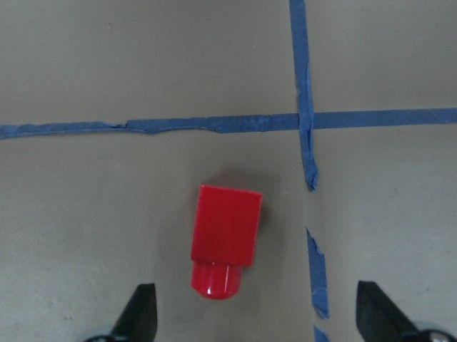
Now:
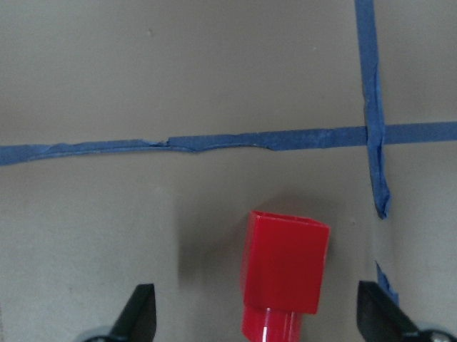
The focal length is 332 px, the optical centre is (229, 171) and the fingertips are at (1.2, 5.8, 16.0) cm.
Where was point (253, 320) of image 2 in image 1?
[200, 273]
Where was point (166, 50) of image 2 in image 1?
[124, 42]
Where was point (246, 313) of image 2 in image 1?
[194, 268]
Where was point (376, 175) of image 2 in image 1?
[306, 155]
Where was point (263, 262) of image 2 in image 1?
[208, 224]
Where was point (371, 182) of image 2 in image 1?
[302, 161]
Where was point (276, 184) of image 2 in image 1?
[222, 162]
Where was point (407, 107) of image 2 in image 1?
[332, 98]
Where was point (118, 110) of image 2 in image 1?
[80, 95]
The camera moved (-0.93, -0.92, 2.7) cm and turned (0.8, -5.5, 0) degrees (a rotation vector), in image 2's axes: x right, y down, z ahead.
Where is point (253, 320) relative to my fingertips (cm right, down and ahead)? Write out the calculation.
In image 1: (200, 273)
Lens distortion: small
With the camera's turn undone = (200, 273) rotated by (-0.8, 5.5, 0) degrees = (232, 278)
Disparity in y = 278 − 320 = -42 px
Pixels from centre = 278 − 171 = 107 px
Depth = (focal length × move down − pixels from centre × move ahead) ÷ disparity = (332 × (-0.92) − 107 × 2.7) ÷ (-42) = (-305.44 − 288.9) ÷ (-42) = -594.34 ÷ (-42) = 14.2 cm
Right of the camera = (x − centre x) × depth ÷ focal length = (253 − 229) × 14.2 ÷ 332 = 1.0 cm
Down from the camera = (y − centre y) × depth ÷ focal length = (320 − 171) × 14.2 ÷ 332 = 6.4 cm
Offset = (right, down, depth) − fingertips = (1.0, 6.4, 14.2) − (1.2, 5.8, 16.0) = (-0.2, 0.6, -1.8) cm
Would closing now pinch that exact spot? yes
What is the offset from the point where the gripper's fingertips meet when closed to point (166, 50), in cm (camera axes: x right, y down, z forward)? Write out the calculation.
In image 1: (124, 42)
Lens distortion: small
With the camera's turn undone = (124, 42) rotated by (-0.8, 5.5, 0) degrees = (159, 50)
Disparity in x = 159 − 166 = -7 px, too small to triangulate
Depth ≈ 16.9 cm
Right of the camera = (x − centre x) × depth ÷ focal length = (166 − 229) × 16.9 ÷ 332 = -3.2 cm
Down from the camera = (y − centre y) × depth ÷ focal length = (50 − 171) × 16.9 ÷ 332 = -6.2 cm
Offset = (right, down, depth) − fingertips = (-3.2, -6.2, 16.9) − (1.2, 5.8, 16.0) = (-4.4, -12.0, 0.9) cm
Would closing now pinch that exact spot? no
